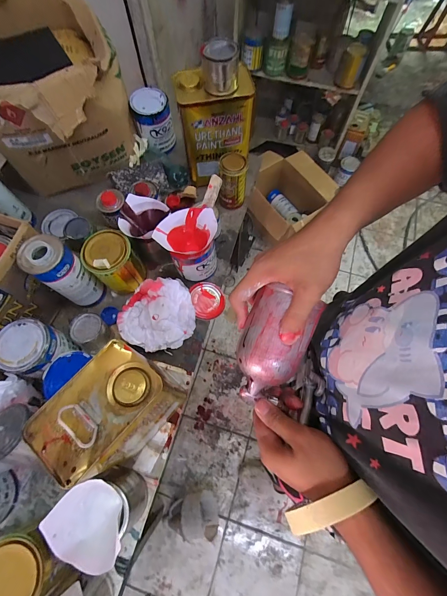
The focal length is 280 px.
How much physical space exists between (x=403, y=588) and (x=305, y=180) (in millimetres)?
1467

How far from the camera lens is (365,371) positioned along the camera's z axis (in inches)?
10.24

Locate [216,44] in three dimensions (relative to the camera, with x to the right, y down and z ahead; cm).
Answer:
(-1.3, -50.8, 56.3)

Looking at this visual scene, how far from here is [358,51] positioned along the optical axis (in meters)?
1.261

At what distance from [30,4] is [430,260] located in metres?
1.056

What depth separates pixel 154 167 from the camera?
771 mm

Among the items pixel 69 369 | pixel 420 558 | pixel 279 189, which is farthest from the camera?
pixel 279 189

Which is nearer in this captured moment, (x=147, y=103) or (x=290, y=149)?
(x=147, y=103)

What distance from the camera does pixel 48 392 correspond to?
515 mm

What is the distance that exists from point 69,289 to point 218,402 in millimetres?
893

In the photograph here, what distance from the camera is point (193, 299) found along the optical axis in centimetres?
68.2

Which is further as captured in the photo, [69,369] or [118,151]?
[118,151]

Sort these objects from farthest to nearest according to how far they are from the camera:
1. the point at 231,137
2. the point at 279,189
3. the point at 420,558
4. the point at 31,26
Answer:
1. the point at 279,189
2. the point at 31,26
3. the point at 231,137
4. the point at 420,558

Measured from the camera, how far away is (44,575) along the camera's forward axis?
0.423 metres

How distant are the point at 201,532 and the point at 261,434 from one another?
987 mm

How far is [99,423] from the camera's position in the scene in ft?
1.195

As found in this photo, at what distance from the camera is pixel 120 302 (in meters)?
0.707

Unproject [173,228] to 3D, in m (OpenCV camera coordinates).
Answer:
(-0.110, -0.154, 0.619)

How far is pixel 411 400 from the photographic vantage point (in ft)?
0.711

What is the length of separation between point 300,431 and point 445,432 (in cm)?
12.2

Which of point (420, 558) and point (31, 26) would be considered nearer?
point (420, 558)

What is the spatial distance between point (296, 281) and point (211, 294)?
433 mm

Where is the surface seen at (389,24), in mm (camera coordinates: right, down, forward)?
(690, -1134, 1164)
